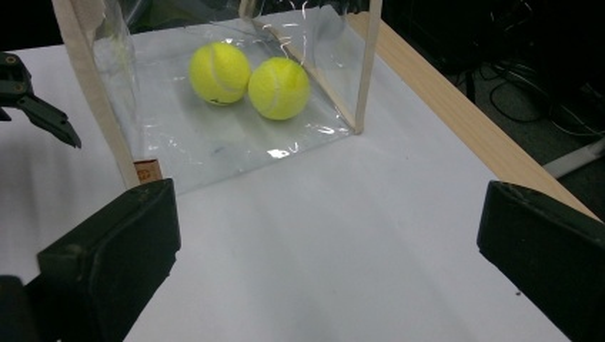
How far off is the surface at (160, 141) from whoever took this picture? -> 32.1 cm or so.
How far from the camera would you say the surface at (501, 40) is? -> The depth is 153.8 cm.
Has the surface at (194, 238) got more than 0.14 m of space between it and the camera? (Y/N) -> Y
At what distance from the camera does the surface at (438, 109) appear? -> It's about 43.3 cm away.
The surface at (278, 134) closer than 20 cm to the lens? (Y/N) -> N
